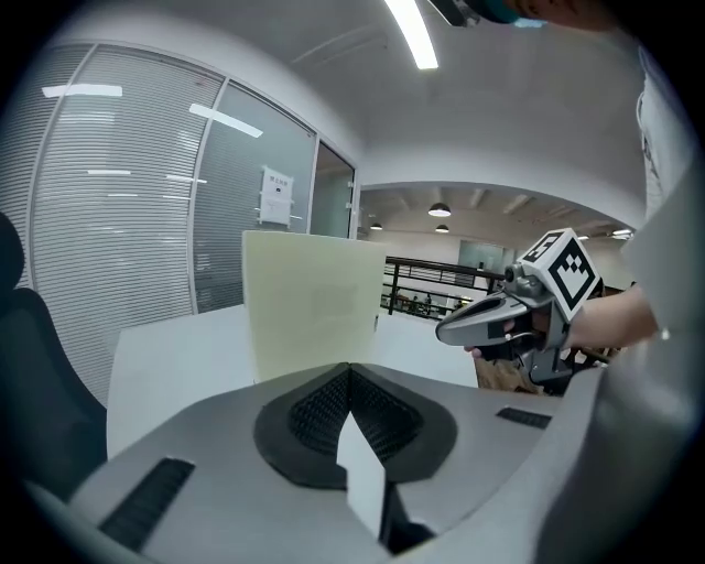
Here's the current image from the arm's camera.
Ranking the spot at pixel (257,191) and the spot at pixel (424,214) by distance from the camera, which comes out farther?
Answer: spot at pixel (424,214)
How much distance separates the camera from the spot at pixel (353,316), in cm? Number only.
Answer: 28
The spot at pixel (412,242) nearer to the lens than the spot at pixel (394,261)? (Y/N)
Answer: N.
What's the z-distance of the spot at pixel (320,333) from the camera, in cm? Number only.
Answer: 24
